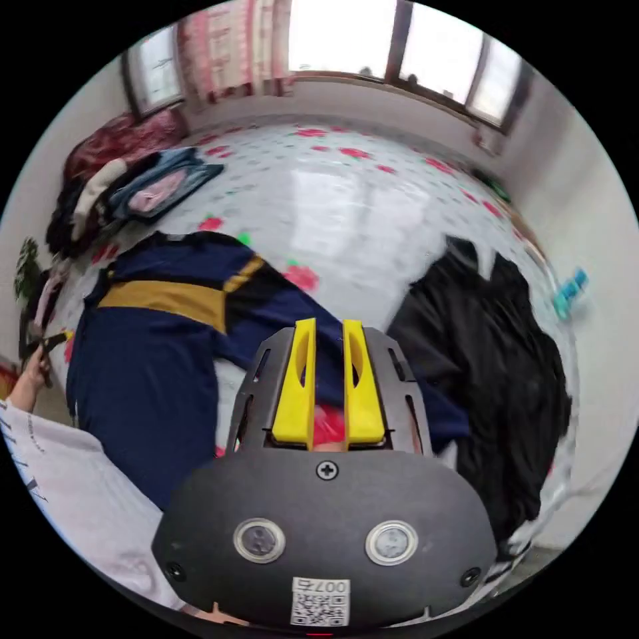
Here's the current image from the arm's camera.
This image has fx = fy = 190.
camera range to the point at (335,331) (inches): 13
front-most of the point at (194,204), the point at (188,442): point at (188,442)
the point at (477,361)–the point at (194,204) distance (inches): 35
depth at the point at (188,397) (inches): 11
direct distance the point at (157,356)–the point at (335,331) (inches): 14
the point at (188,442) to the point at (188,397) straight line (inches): 3
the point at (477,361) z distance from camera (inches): 11
